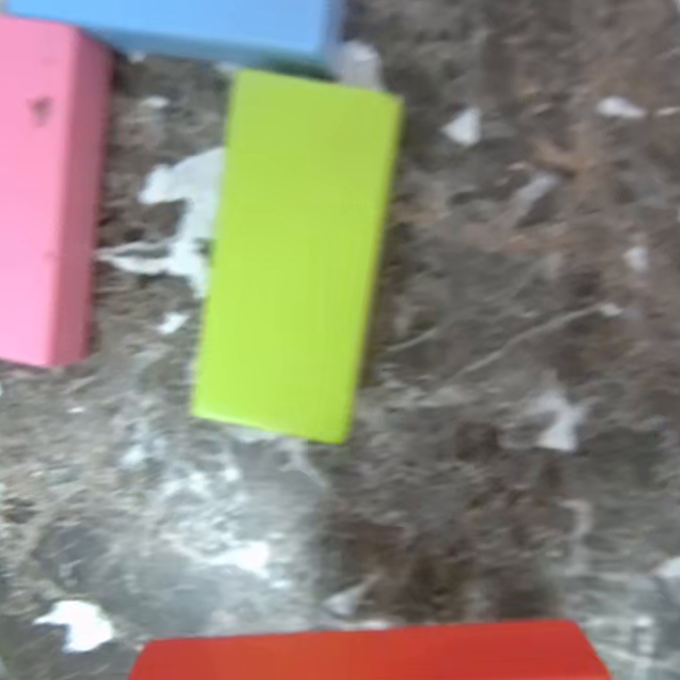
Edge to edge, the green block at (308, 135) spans 30 mm.
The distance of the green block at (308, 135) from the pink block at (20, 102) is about 56 mm.
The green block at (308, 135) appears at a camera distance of 121 mm.
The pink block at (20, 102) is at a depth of 127 mm.
